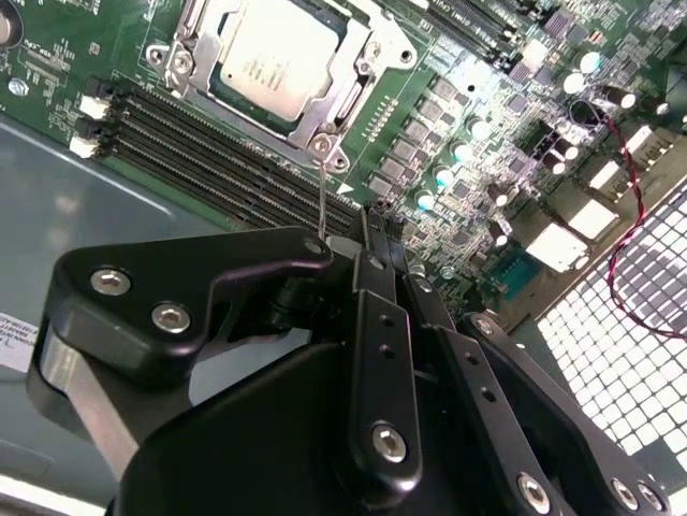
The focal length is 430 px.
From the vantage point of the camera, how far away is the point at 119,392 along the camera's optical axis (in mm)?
67

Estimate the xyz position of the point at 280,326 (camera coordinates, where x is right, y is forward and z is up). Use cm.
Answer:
(-1.6, 11.1, -1.9)

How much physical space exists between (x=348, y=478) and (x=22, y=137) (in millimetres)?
224

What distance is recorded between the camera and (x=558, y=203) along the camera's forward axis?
0.199m

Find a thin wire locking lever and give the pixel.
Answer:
[323, 188]

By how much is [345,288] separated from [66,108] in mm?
175

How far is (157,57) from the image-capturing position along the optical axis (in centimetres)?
18.8

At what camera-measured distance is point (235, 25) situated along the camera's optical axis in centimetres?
17.3

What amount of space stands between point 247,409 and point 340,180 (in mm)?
156

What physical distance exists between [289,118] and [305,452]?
15.5 cm

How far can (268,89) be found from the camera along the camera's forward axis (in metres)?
0.184

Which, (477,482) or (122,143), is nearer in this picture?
(477,482)

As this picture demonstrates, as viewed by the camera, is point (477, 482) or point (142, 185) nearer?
point (477, 482)

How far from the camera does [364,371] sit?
0.251 ft

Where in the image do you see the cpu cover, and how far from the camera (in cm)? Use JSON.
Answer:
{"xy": [360, 85], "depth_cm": 18.3}

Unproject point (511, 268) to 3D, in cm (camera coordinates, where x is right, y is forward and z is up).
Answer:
(9.0, 22.4, -0.7)

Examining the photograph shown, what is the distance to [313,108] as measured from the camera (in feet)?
0.614

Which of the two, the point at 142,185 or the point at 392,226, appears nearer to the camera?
the point at 392,226

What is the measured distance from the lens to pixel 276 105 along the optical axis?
0.187 metres
